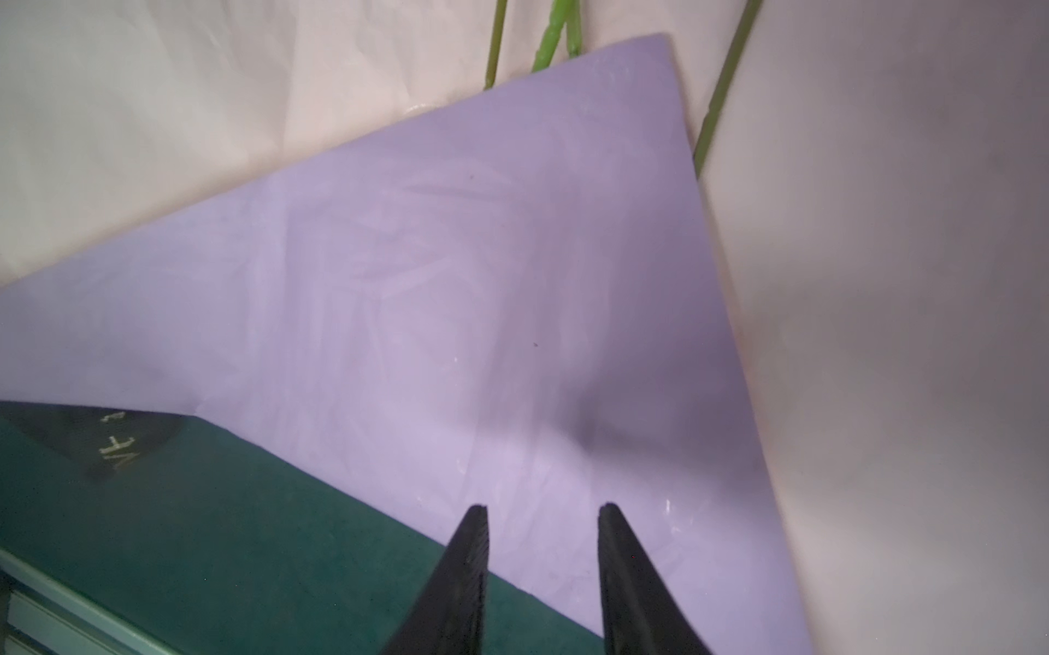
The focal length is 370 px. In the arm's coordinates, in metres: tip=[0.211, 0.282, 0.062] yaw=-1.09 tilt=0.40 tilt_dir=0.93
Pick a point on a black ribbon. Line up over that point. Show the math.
Black ribbon: at (108, 442)
Spot straight below the gripper: (552, 442)
Offset right in the picture ≈ -0.185 m
Offset up in the picture ≈ -0.005 m
Picture right, in the arm's axes = (cos(yaw), sin(yaw)) = (cos(-1.09), sin(-1.09)) = (0.462, -0.887)
Picture up, in the arm's axes = (-sin(yaw), cos(yaw)) = (0.887, 0.462)
Move = offset right × picture right + offset up × picture up = -0.185 × (0.462, -0.887) + (-0.005) × (0.887, 0.462) = (-0.090, 0.162) m
New position = tip + move = (0.211, 0.282) + (-0.090, 0.162) = (0.121, 0.444) m
Distance to move = √((-0.090)² + 0.162²) = 0.185 m
Lined up already (within 0.02 m)? 0.185 ≥ 0.02, so no
